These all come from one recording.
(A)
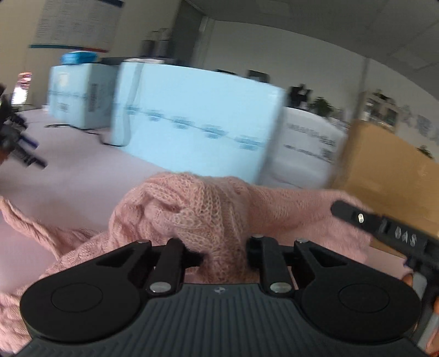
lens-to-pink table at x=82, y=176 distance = 15.8 inches
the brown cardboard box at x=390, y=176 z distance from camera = 14.4 inches
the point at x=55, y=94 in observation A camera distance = 29.2 inches
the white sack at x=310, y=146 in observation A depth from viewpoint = 25.5 inches
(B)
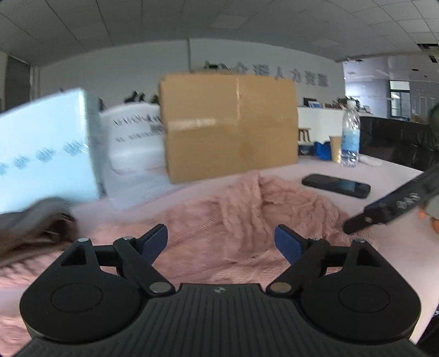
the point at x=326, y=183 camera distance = 16.7 inches
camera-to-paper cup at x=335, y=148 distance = 24.8 inches
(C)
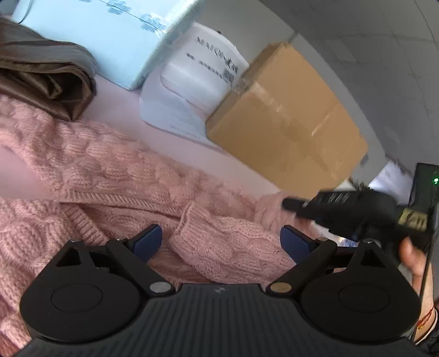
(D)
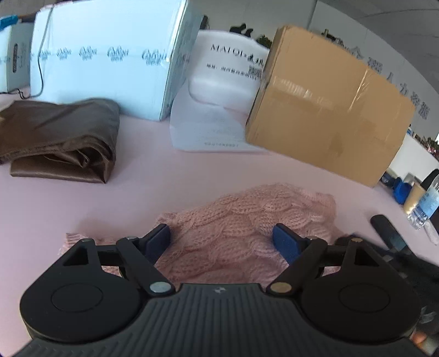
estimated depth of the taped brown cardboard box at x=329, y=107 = 15.0 inches
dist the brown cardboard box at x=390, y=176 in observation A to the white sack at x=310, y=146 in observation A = 12.5 inches
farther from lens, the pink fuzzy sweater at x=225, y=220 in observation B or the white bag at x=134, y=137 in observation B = The white bag
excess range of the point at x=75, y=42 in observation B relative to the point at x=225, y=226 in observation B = 84.6 inches
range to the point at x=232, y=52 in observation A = 151.5 inches
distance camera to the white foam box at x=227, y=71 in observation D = 22.2 inches
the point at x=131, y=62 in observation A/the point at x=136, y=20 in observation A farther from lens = The point at x=136, y=20 in observation A
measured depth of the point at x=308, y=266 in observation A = 2.9 inches
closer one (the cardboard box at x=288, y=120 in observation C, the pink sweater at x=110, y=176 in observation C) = The pink sweater
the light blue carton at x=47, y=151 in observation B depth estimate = 14.5 inches
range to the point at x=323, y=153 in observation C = 19.4 inches
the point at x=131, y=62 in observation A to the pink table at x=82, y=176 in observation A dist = 14.2 inches
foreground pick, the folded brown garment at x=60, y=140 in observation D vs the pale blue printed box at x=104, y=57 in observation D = The folded brown garment
